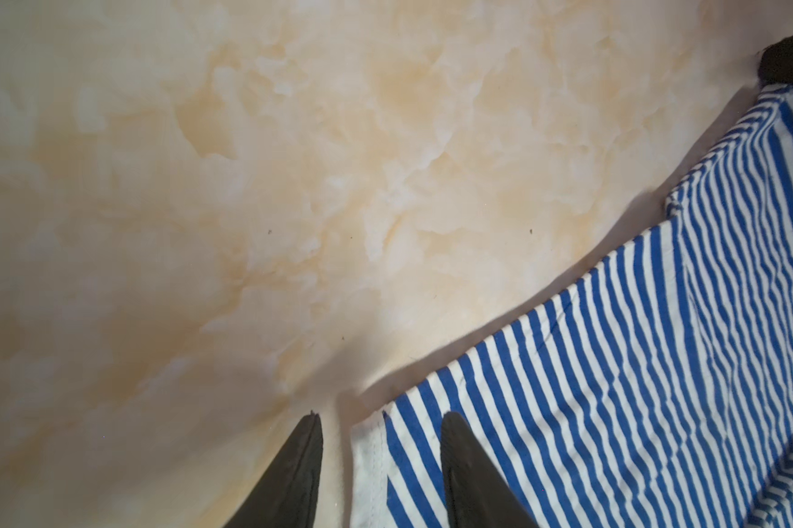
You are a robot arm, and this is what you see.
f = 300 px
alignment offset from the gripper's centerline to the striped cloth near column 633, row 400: 13.2 cm to the right, then 4.3 cm down
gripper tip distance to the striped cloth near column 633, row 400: 14.7 cm
